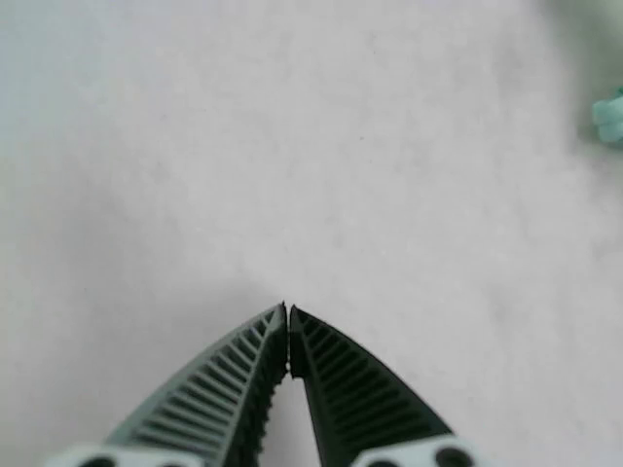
Prompt: How far off is the point at (x=356, y=91) from whoever took this picture? In inches, please. Answer in a sentence.
Response: In camera coordinates, the point at (x=356, y=91) has a depth of 6.9 inches.

Prompt: Quick one: depth of the point at (x=329, y=68)? In inches, please. Answer in a sentence.
Response: The distance between the lens and the point at (x=329, y=68) is 7.0 inches.

Prompt: What's the distance from my viewpoint to the point at (x=91, y=397)? In inches, please. Answer in a sentence.
Response: From the viewpoint of this photo, the point at (x=91, y=397) is 6.8 inches away.

Prompt: Guess how far the point at (x=29, y=306) is from the lens. In inches, please. Answer in a sentence.
Response: From the lens, the point at (x=29, y=306) is about 7.1 inches away.

